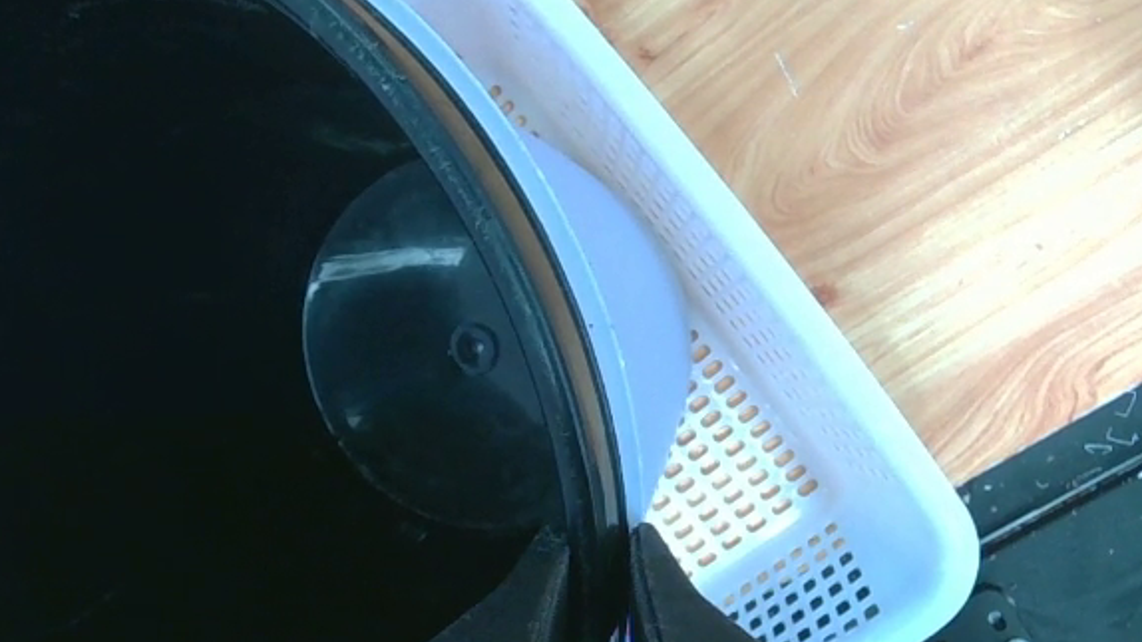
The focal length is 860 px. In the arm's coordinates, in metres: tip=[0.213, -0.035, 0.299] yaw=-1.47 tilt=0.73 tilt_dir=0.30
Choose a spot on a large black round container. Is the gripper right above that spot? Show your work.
Large black round container: at (74, 126)
Spot straight below the gripper: (706, 370)
Error right in the picture ≈ -0.119 m
Error up in the picture ≈ 0.073 m
Picture right, in the arm's axes = (cos(yaw), sin(yaw)) = (cos(-1.47), sin(-1.47)) = (0.101, -0.995)
Picture up, in the arm's axes = (-sin(yaw), cos(yaw)) = (0.995, 0.101)
Move = error right × picture right + error up × picture up = -0.119 × (0.101, -0.995) + 0.073 × (0.995, 0.101) = (0.061, 0.126) m
Target = tip + move = (0.213, -0.035) + (0.061, 0.126) = (0.274, 0.091) m
Length of the move = √(0.061² + 0.126²) = 0.140 m
Lined up (within 0.02 m)? 0.140 ≥ 0.02, so no
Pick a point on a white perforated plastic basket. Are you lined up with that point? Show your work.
White perforated plastic basket: at (812, 521)
Spot straight below the gripper: (706, 370)
Error right in the picture ≈ 0.055 m
Error up in the picture ≈ -0.073 m
Picture right, in the arm's axes = (cos(yaw), sin(yaw)) = (cos(-1.47), sin(-1.47)) = (0.101, -0.995)
Picture up, in the arm's axes = (-sin(yaw), cos(yaw)) = (0.995, 0.101)
Move = error right × picture right + error up × picture up = 0.055 × (0.101, -0.995) + (-0.073) × (0.995, 0.101) = (-0.067, -0.062) m
Target = tip + move = (0.213, -0.035) + (-0.067, -0.062) = (0.146, -0.097) m
Length of the move = √((-0.067)² + (-0.062)²) = 0.091 m
Lined up (within 0.02 m)? 0.091 ≥ 0.02, so no
